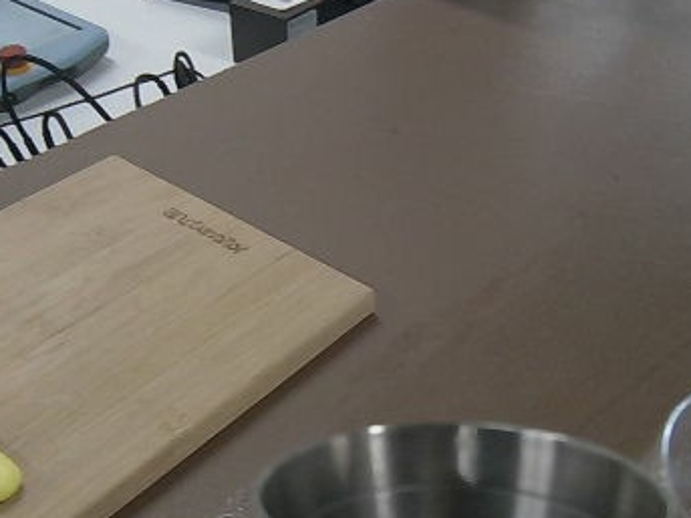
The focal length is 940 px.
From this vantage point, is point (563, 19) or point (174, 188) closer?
point (174, 188)

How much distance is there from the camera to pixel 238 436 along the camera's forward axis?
471 millimetres

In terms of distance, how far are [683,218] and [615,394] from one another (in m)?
0.184

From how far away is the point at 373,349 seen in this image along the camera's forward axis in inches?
20.63

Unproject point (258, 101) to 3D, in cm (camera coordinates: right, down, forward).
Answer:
(-7.0, -12.7, 76.5)

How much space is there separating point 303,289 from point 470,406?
0.122 m

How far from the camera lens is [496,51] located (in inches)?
33.13

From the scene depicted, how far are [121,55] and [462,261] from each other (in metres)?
0.634

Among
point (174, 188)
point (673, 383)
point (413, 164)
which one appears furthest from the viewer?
point (413, 164)

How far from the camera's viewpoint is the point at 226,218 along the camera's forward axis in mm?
601

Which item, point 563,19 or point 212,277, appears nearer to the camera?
point 212,277

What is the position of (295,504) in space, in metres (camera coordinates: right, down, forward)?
(-0.011, 0.054, 0.205)

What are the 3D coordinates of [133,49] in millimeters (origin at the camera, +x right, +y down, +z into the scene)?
(-243, -241, 1097)

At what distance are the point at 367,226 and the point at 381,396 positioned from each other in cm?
15.8

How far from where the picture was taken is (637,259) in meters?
0.590

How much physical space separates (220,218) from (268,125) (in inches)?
6.11

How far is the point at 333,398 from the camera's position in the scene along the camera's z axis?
494 millimetres

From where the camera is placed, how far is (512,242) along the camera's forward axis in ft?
1.987

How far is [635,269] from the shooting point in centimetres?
58.3

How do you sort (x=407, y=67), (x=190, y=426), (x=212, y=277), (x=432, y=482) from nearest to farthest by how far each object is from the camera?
1. (x=432, y=482)
2. (x=190, y=426)
3. (x=212, y=277)
4. (x=407, y=67)

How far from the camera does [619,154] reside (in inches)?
27.33

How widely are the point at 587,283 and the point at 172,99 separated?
37.7cm

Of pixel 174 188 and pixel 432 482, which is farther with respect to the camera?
pixel 174 188
